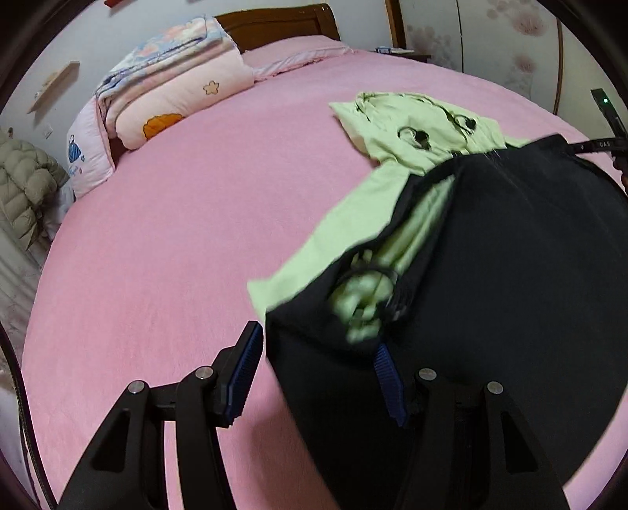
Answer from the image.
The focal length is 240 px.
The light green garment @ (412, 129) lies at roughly 23.9cm from the camera.
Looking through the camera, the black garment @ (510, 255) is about 13.2cm away.
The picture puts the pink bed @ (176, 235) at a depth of 26.2cm.
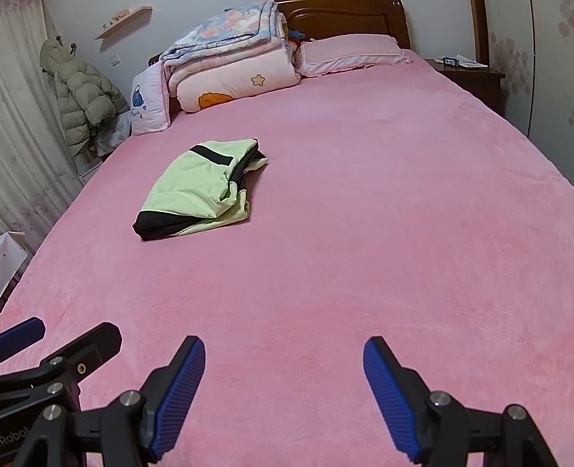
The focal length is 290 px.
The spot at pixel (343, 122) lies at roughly 80.8cm from the camera.
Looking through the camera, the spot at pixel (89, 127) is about 150.3cm away.
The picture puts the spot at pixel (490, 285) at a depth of 31.3cm.
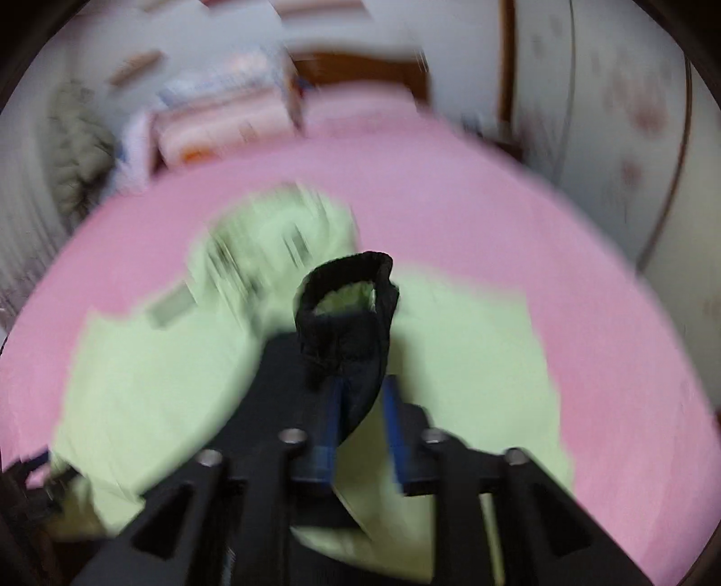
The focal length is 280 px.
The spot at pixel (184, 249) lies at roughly 41.2cm from the camera.
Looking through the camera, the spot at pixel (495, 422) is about 17.5cm away.
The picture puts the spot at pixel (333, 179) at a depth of 56.4cm.
